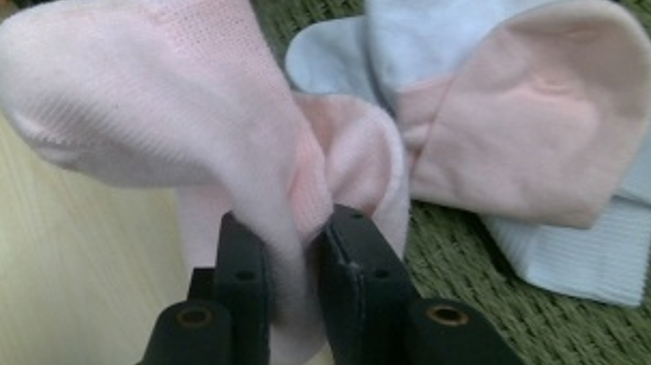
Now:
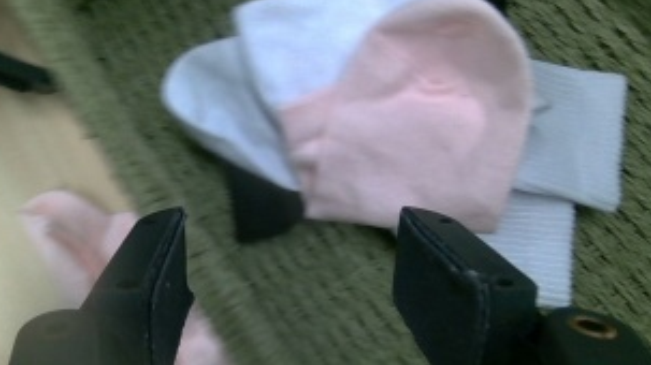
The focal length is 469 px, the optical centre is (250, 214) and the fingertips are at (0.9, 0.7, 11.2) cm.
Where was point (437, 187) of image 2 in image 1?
[540, 181]
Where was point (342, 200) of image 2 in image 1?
[442, 184]
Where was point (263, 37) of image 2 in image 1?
[390, 21]
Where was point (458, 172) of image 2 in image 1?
[564, 170]
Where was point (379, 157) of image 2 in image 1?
[486, 147]
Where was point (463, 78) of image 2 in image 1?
[580, 81]
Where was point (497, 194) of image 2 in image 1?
[601, 194]
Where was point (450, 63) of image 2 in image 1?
[570, 66]
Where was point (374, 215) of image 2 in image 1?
[472, 201]
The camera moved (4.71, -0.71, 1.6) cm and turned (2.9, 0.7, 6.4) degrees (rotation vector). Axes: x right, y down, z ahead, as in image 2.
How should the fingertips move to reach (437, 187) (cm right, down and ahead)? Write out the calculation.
Same point in image 1: (540, 181)
Lens distortion: small
Without the rotation = (540, 181) rotated by (-2.9, -0.7, -6.4) degrees = (527, 173)
Shift in x = 527 − 437 = 90 px
Pixels from centre = 527 − 250 = 277 px
Depth = (focal length × move right − pixels from centre × move ahead) ÷ shift = (469 × 4.71 − 277 × 1.6) ÷ 90 = (2208.99 − 443.2) ÷ 90 = 1765.79 ÷ 90 = 19.6 cm
Right of the camera = (x − centre x) × depth ÷ focal length = (437 − 250) × 19.6 ÷ 469 = 7.8 cm
Down from the camera = (y − centre y) × depth ÷ focal length = (187 − 214) × 19.6 ÷ 469 = -1.1 cm
From the fingertips = (right, down, depth) − fingertips = (7.8, -1.1, 19.6) − (0.9, 0.7, 11.2) = (6.9, -1.8, 8.4) cm
Between the fingers? no
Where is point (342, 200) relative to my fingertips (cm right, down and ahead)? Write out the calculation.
Same point in image 1: (442, 184)
Lens distortion: small
Without the rotation = (442, 184) rotated by (-2.9, -0.7, -6.4) degrees = (432, 187)
Shift in x = 432 − 342 = 90 px
Pixels from centre = 432 − 250 = 182 px
Depth = (focal length × move right − pixels from centre × move ahead) ÷ shift = (469 × 4.71 − 182 × 1.6) ÷ 90 = (2208.99 − 291.2) ÷ 90 = 1917.79 ÷ 90 = 21.3 cm
Right of the camera = (x − centre x) × depth ÷ focal length = (342 − 250) × 21.3 ÷ 469 = 4.2 cm
Down from the camera = (y − centre y) × depth ÷ focal length = (200 − 214) × 21.3 ÷ 469 = -0.6 cm
From the fingertips = (right, down, depth) − fingertips = (4.2, -0.6, 21.3) − (0.9, 0.7, 11.2) = (3.3, -1.3, 10.1) cm
Between the fingers? no
